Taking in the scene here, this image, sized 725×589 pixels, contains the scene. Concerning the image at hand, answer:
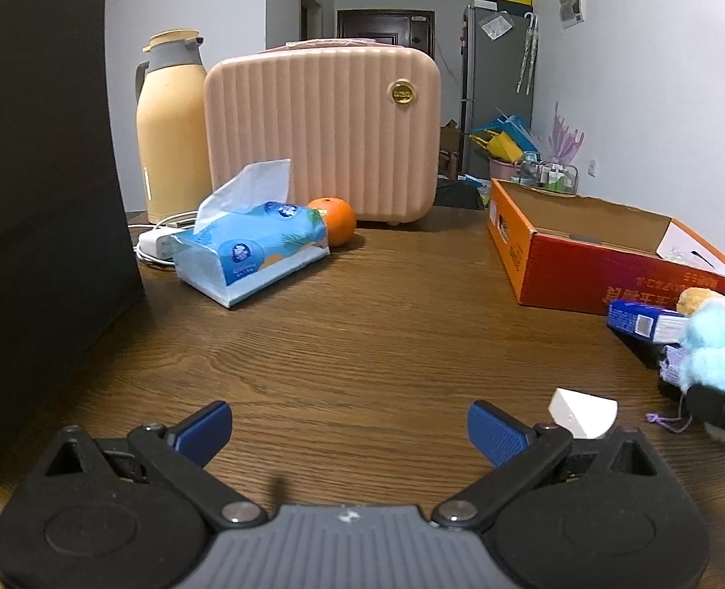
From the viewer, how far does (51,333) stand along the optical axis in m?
0.209

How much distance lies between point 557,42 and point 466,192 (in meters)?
1.766

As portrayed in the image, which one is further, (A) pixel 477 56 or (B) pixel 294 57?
(A) pixel 477 56

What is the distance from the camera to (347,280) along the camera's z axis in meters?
0.356

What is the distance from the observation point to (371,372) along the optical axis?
24.4 cm

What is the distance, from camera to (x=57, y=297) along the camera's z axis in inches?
8.44

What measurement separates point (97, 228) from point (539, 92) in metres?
2.973

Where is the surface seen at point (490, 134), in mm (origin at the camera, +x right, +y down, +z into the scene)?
(953, -1197, 2468)

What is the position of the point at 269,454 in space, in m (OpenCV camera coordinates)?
(-0.051, 0.087, 0.184)

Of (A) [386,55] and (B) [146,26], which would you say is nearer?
(A) [386,55]

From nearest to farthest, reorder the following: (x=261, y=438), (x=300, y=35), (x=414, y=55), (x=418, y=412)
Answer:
(x=261, y=438), (x=418, y=412), (x=414, y=55), (x=300, y=35)

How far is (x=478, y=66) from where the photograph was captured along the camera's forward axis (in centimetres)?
239.7

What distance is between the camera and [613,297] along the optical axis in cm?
29.5

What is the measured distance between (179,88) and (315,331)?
41.9cm

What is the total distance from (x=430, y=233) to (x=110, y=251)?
1.221 feet

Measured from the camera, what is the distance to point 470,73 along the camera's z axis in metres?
2.436

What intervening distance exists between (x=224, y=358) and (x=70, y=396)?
0.129 metres

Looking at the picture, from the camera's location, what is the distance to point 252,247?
307 millimetres

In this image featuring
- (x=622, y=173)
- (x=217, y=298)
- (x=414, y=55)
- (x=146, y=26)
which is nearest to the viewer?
(x=217, y=298)

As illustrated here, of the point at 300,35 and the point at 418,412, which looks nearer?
the point at 418,412

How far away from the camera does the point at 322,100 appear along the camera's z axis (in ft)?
1.310

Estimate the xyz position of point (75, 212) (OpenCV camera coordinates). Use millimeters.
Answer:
(-226, -69, 224)

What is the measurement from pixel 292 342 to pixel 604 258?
0.277 metres
